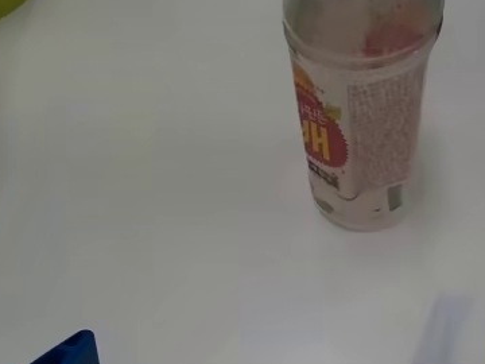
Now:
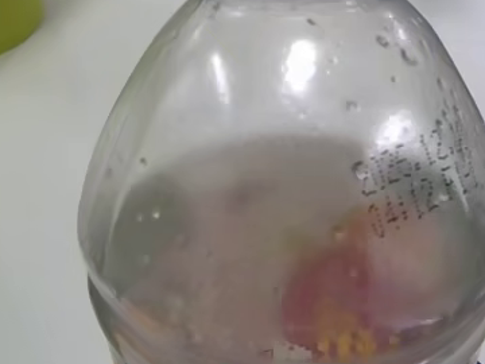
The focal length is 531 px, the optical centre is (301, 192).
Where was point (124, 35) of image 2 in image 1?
out of view
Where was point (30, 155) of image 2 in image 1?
[79, 63]
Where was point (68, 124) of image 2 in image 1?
[97, 33]
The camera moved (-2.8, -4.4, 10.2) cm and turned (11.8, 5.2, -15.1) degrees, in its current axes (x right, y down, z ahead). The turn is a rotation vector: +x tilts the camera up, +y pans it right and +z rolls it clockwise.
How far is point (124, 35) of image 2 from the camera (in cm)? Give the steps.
Match in image 1: out of view, so can't triangulate
Depth ~ 43.5 cm
